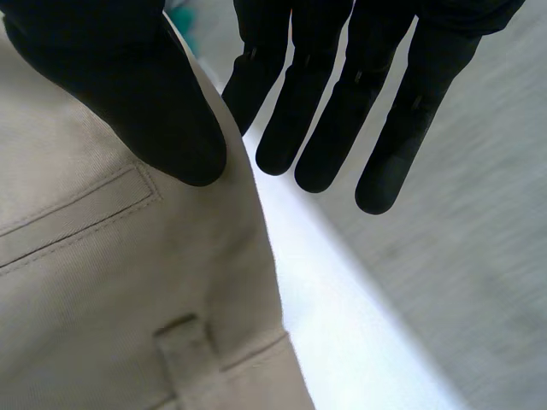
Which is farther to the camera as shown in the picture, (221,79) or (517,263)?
(221,79)

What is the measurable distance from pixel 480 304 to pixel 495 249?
0.088 m

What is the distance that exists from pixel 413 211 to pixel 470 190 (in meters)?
0.087

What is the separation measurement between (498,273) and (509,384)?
0.165 meters

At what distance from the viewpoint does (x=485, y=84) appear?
482mm

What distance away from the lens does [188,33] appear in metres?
0.853

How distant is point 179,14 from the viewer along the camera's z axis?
2.803 feet

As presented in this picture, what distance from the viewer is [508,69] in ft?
1.526

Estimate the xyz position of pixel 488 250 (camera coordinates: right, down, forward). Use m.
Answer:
(0.325, 0.073, 0.498)

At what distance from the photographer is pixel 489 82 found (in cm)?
47.9

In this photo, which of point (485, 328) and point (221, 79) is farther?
point (221, 79)

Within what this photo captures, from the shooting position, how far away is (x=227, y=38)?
775mm

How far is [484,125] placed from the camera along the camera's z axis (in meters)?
0.487

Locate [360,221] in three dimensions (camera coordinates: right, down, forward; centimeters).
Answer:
(15.8, 3.4, 59.5)

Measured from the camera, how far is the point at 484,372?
0.509 meters

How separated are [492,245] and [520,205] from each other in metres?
0.069
